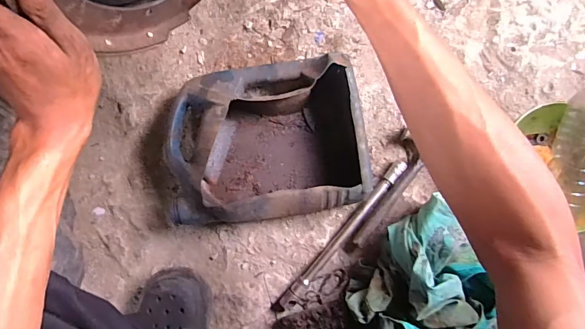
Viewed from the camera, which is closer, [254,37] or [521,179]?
[521,179]

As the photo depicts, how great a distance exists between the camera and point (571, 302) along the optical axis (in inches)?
9.49

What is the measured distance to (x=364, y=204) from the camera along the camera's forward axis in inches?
25.55

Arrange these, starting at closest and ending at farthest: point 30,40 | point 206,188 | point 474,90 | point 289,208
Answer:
point 30,40, point 474,90, point 289,208, point 206,188

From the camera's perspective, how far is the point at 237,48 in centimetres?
69.1

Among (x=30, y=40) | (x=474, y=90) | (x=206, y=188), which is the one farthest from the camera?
(x=206, y=188)

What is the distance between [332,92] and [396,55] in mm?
356

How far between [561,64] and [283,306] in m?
0.62

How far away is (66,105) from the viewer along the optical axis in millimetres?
303

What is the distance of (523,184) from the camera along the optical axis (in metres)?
0.28

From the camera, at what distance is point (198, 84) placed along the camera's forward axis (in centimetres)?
62.1

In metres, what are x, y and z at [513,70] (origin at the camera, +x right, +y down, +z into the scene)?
(0.380, -0.161, 0.680)

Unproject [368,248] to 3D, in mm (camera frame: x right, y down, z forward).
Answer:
(126, 140, 660)

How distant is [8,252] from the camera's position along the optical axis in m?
0.28

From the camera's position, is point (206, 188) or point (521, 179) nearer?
point (521, 179)

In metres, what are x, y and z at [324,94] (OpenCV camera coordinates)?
(0.054, -0.118, 0.670)

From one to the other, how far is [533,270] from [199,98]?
0.50 meters

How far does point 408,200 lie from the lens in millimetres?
645

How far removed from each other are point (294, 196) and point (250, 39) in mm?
298

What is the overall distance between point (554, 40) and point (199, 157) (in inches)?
24.90

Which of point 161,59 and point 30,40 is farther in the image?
point 161,59

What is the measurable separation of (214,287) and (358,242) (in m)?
0.25

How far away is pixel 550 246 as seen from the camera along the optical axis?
270 mm
